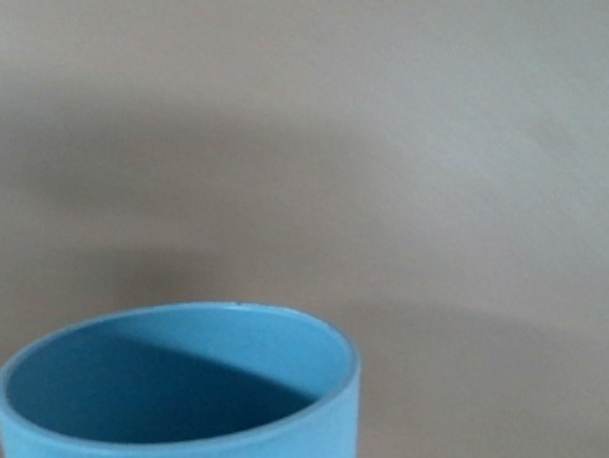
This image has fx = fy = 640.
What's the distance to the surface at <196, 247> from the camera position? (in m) Close to 0.253 m.
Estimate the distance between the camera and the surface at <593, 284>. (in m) The surface at <593, 284> sits about 0.251 m away.
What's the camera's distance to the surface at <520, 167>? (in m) About 0.246 m.
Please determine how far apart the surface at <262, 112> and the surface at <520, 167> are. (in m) My estimate is 0.098 m.
